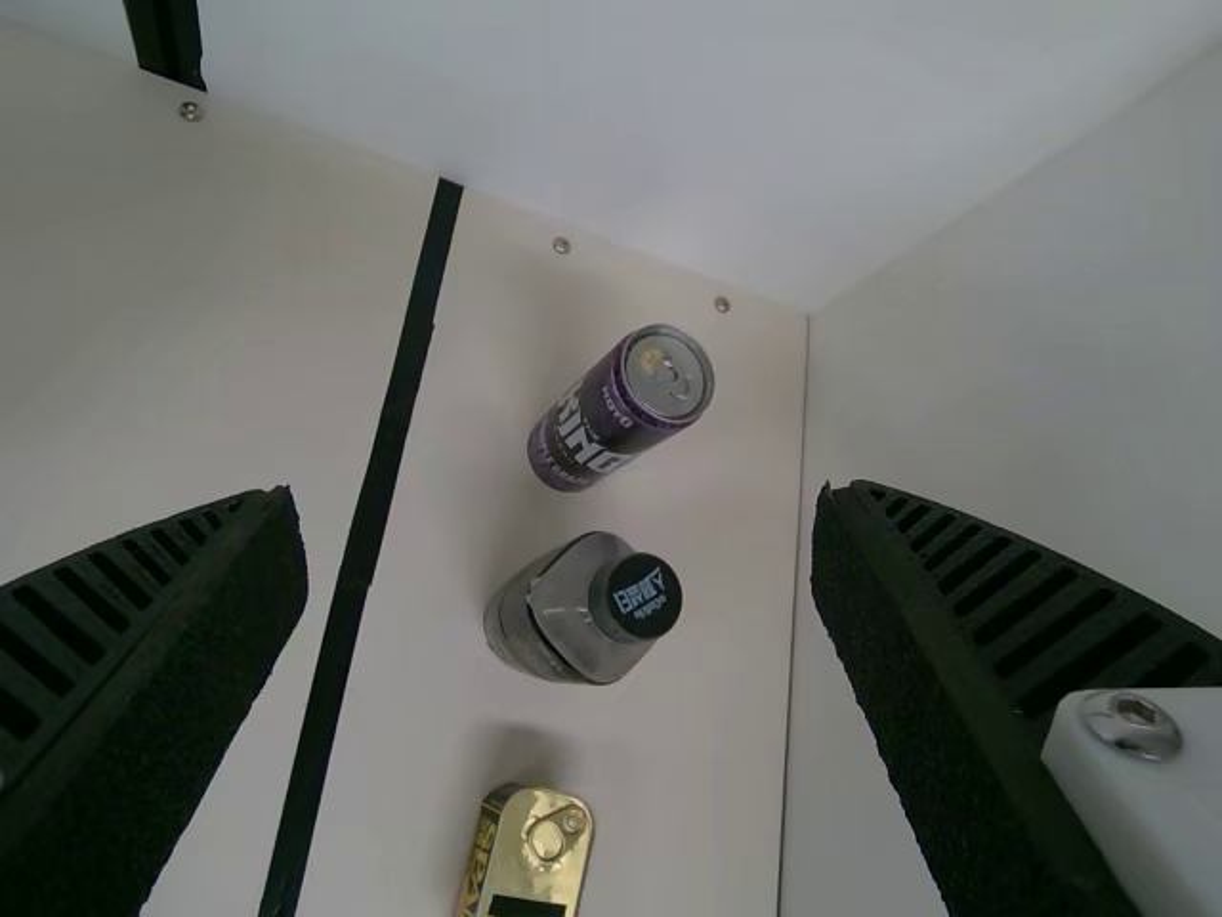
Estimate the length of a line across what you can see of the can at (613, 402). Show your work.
True size ≈ 5.2 cm
Edge pixels: (593, 369), (643, 451)
Size in the image = √((643 − 593)² + (451 − 369)²) = 96 px
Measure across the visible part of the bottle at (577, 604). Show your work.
True size ≈ 7.2 cm
Edge pixels: (535, 562), (637, 664)
Size in the image = √((637 − 535)² + (664 − 562)²) = 144 px
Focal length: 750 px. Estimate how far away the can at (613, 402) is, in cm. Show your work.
Depth = focal length × true size ÷ size in the image = 750 × 5.2 ÷ 96 = 40.6 cm
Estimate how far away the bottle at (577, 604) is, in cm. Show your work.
Depth = focal length × true size ÷ size in the image = 750 × 7.2 ÷ 144 = 37.5 cm
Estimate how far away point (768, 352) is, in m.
0.617
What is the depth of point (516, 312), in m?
0.533
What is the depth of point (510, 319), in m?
0.530
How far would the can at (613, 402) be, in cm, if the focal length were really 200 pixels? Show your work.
Depth = focal length × true size ÷ size in the image = 200 × 5.2 ÷ 96 = 10.8 cm
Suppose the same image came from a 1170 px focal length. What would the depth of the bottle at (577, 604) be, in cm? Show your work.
Depth = focal length × true size ÷ size in the image = 1170 × 7.2 ÷ 144 = 58.5 cm
